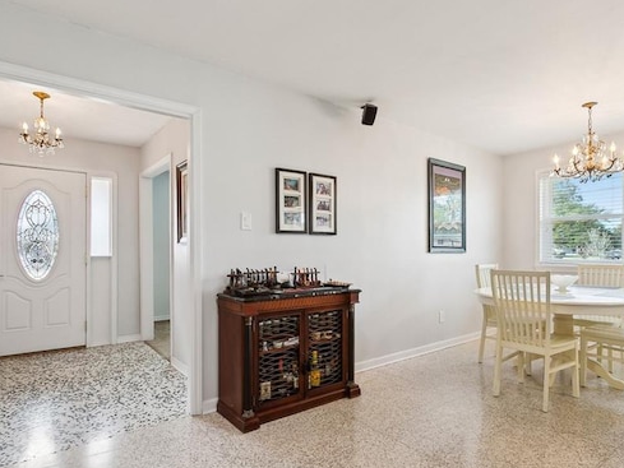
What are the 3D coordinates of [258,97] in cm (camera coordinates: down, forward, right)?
(-105, 306, -42)

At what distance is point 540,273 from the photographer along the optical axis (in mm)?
2812

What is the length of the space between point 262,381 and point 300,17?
88.0 inches

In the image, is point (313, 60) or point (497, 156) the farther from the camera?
point (497, 156)

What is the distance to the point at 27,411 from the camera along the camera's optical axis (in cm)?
268

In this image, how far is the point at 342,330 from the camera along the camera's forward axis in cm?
301

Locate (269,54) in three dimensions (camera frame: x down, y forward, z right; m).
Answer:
(-1.20, 2.67, -0.28)

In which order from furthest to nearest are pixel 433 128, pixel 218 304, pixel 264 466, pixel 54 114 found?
pixel 433 128 → pixel 54 114 → pixel 218 304 → pixel 264 466

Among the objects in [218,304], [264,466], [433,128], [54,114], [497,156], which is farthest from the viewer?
[497,156]

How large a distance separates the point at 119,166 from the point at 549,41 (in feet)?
14.4

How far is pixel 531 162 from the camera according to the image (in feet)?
16.9

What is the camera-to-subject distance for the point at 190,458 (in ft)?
6.94

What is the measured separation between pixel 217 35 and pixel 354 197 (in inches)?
71.5

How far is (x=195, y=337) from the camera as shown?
2702 mm

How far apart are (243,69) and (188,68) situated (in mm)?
390

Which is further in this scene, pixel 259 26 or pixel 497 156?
pixel 497 156

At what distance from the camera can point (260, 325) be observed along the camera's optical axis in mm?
2587

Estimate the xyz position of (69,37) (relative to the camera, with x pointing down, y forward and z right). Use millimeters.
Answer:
(-1130, 2276, -1399)

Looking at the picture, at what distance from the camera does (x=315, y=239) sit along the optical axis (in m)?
3.38

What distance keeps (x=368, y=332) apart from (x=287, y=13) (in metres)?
2.72

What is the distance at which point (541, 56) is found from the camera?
2.71 metres

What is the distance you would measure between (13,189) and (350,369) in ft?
12.7

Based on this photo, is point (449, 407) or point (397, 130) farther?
point (397, 130)
